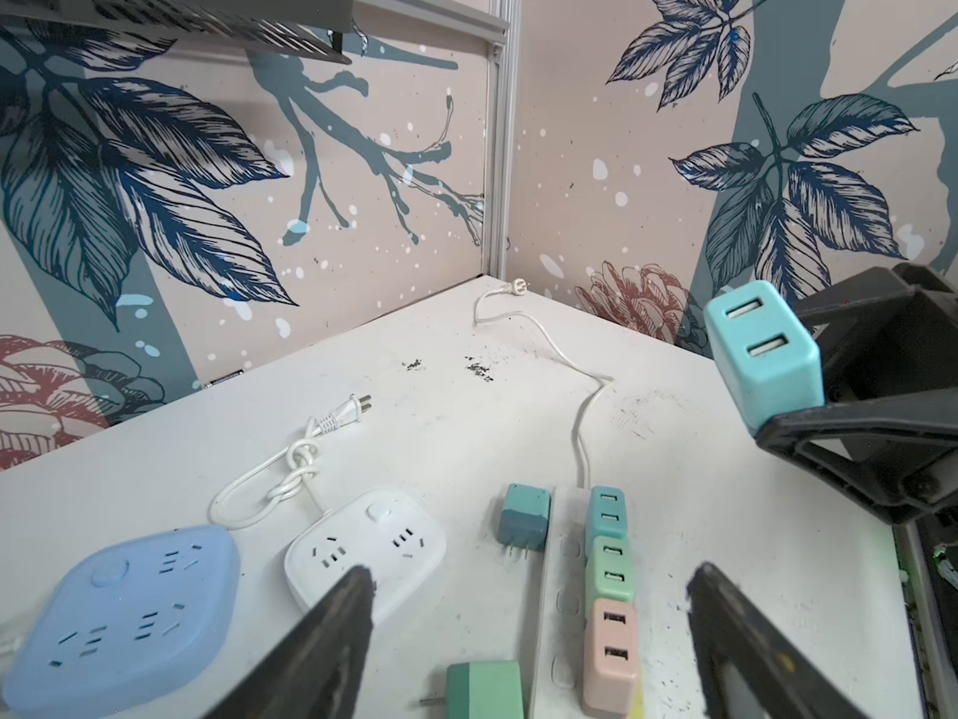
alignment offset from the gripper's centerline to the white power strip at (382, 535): 11.2 cm to the left; 17.3 cm down
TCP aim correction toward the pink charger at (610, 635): 4.8 cm to the right; 15.0 cm down
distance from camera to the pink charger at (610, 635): 22.9 cm
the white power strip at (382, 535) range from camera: 31.4 cm
